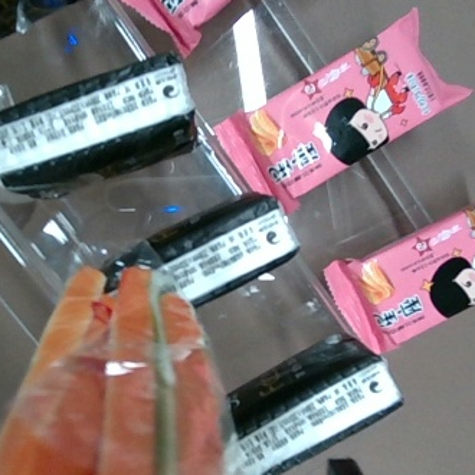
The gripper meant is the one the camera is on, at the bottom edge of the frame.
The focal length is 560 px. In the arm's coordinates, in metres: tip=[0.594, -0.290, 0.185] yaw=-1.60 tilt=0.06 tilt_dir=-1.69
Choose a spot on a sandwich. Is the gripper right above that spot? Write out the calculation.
Sandwich: at (110, 464)
Going straight down, the gripper lands at: (177, 320)
Gap right in the picture: about -0.012 m
Gap up in the picture: about 0.023 m, after correcting for the viewing angle (in raw pixels, the point is below the landing spot)
Picture right, in the arm's axes = (cos(yaw), sin(yaw)) = (cos(-1.60), sin(-1.60)) = (-0.029, -1.000)
Picture up, in the arm's axes = (-sin(yaw), cos(yaw)) = (1.000, -0.029)
Move = gap right * picture right + gap up * picture up = -0.012 * (-0.029, -1.000) + 0.023 * (1.000, -0.029) = (0.023, 0.011) m
Goal = tip + move = (0.594, -0.290) + (0.023, 0.011) = (0.617, -0.279) m
Distance to move = sqrt(0.023^2 + 0.011^2) = 0.025 m
Lined up (within 0.02 m)? 0.025 >= 0.02, so no
